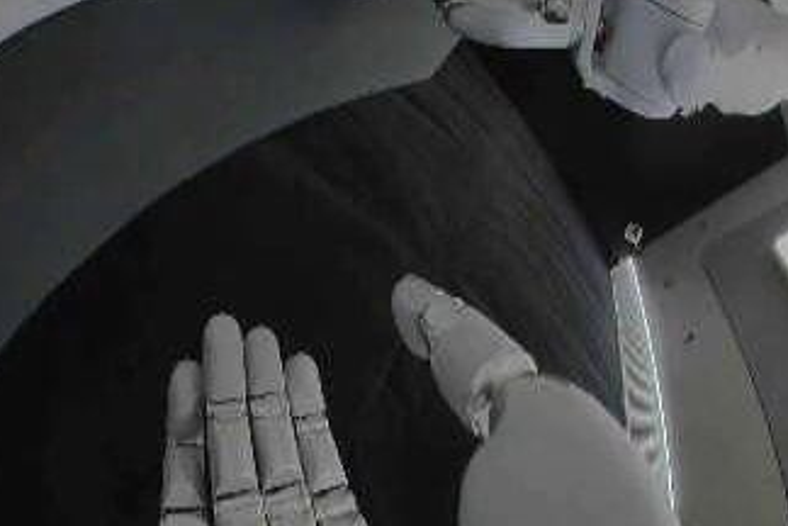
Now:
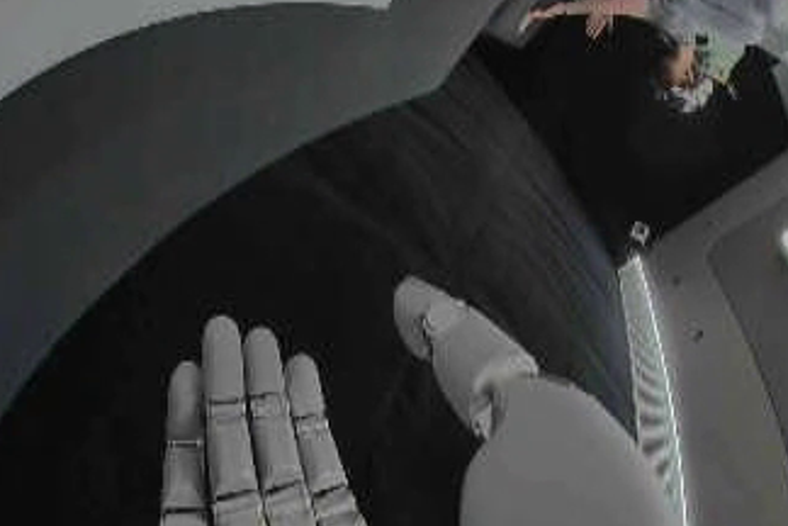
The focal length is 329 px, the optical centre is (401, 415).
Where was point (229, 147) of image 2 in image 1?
[210, 120]
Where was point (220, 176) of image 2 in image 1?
[200, 151]
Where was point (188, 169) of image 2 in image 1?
[166, 140]
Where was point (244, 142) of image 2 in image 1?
[226, 116]
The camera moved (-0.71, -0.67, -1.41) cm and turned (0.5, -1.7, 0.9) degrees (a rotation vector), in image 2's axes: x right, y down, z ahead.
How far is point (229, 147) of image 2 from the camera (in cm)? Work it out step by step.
Same point in image 1: (210, 120)
Lens distortion: too large to triangulate
Depth ≈ 21.4 cm
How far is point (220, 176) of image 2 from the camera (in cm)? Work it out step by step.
Same point in image 1: (200, 151)
Lens distortion: too large to triangulate
Depth ≈ 23.3 cm
